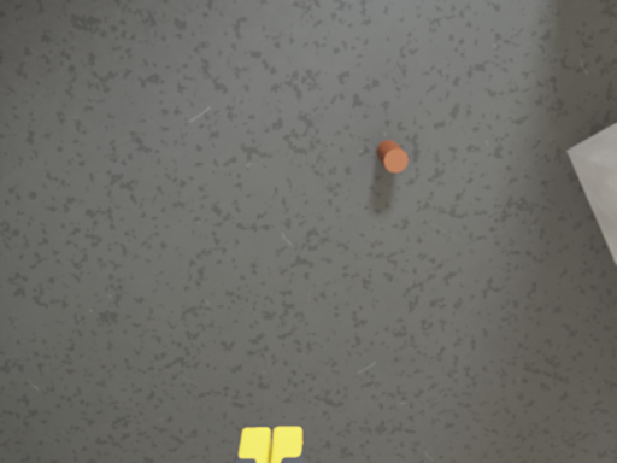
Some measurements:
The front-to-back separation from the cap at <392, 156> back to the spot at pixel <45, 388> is 8.4 cm.
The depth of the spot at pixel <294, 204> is 39.5 cm.
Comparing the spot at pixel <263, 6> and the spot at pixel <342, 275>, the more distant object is the spot at pixel <342, 275>.
